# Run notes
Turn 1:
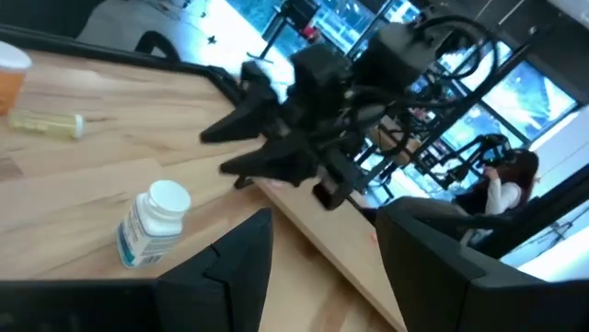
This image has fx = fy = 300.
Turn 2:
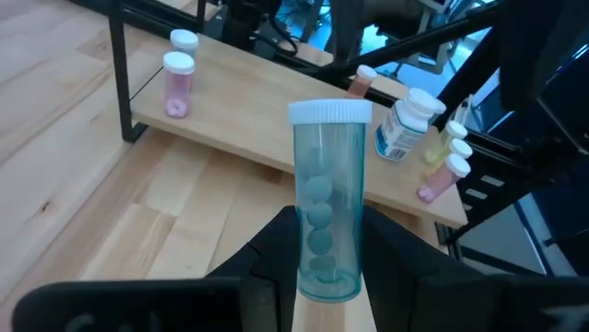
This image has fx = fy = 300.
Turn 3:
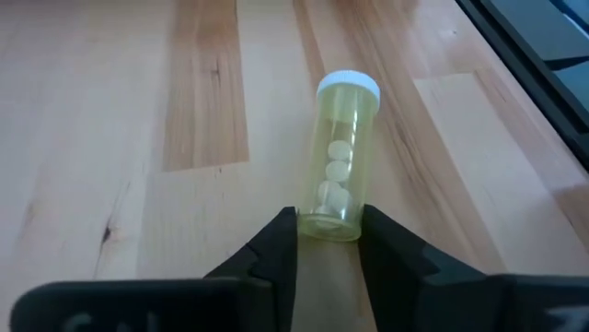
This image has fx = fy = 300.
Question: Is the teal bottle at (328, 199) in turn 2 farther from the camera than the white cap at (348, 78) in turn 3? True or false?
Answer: False

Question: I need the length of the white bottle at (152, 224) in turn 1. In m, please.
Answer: Roughly 0.09 m

